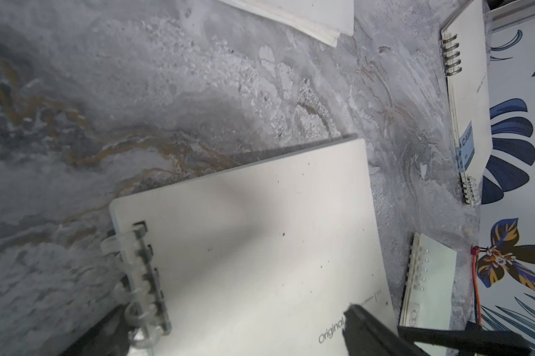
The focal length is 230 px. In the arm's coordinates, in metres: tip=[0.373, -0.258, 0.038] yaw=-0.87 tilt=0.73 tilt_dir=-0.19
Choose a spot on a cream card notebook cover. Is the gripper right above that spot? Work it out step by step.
Cream card notebook cover: at (263, 236)
Spot straight below the gripper: (210, 293)
Error right in the image: about 0.034 m
Error up in the image: about 0.023 m
Image right, in the arm's axes = (cos(yaw), sin(yaw)) = (cos(-0.87), sin(-0.87)) = (0.645, -0.764)
Image up, in the arm's axes = (-sin(yaw), cos(yaw)) = (0.764, 0.645)
Move = error right * image right + error up * image up = 0.034 * (0.645, -0.764) + 0.023 * (0.764, 0.645) = (0.040, -0.011) m
Goal = tip + move = (0.373, -0.258) + (0.040, -0.011) = (0.413, -0.269) m
Distance to move = sqrt(0.040^2 + (-0.011)^2) = 0.041 m
Lined up (within 0.02 m)? 0.041 >= 0.02, so no
